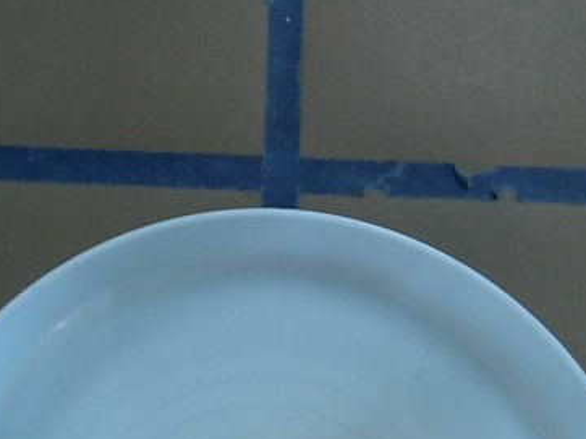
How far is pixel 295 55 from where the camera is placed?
209mm

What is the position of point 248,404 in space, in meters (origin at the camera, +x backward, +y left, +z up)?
(-0.190, 0.011, -0.047)

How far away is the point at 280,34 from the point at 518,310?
97mm

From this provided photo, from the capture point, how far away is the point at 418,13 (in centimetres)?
21.2

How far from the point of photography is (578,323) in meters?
0.201

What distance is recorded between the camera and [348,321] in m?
0.191

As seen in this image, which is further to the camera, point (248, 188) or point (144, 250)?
point (248, 188)

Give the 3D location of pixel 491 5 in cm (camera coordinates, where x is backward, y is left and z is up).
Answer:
(-21.3, -5.4, 5.9)

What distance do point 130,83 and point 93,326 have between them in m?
0.068

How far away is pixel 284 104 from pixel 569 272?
0.290 feet

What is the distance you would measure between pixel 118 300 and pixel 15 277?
1.34 inches

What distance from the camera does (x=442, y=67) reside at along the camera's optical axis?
21.0 cm

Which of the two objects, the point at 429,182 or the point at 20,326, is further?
the point at 429,182

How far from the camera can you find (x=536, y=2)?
21.3 centimetres

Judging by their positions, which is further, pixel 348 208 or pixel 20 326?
pixel 348 208

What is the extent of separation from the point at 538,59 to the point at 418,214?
5.4 centimetres

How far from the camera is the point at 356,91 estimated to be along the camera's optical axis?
20.8cm

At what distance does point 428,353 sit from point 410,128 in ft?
0.200

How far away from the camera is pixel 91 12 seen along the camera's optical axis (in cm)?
20.9

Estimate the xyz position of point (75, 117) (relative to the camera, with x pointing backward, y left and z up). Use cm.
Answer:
(-20.5, 6.0, 2.8)

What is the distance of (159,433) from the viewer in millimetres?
188
